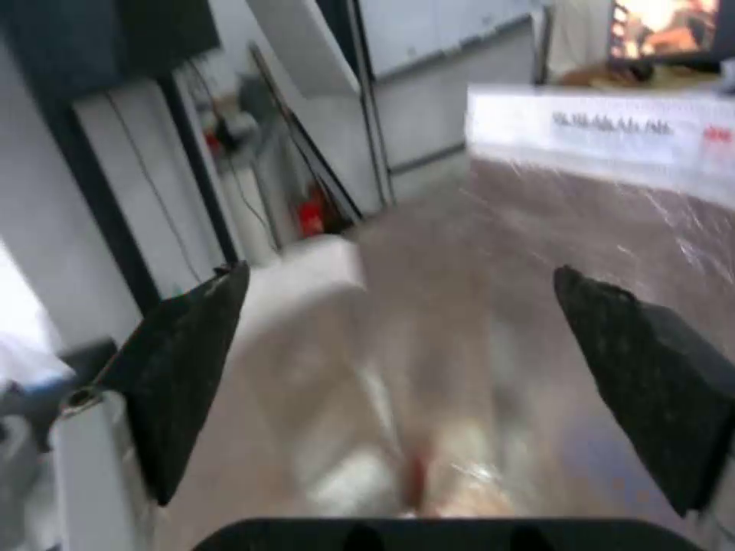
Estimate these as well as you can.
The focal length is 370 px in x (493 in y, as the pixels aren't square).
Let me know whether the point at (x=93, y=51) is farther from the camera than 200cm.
no
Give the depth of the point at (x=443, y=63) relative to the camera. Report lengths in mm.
2662mm
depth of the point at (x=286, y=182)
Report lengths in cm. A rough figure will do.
243cm
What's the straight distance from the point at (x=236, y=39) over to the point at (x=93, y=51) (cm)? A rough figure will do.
194cm
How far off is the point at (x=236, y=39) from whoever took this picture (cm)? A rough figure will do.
249cm
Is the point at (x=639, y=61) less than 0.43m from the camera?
no
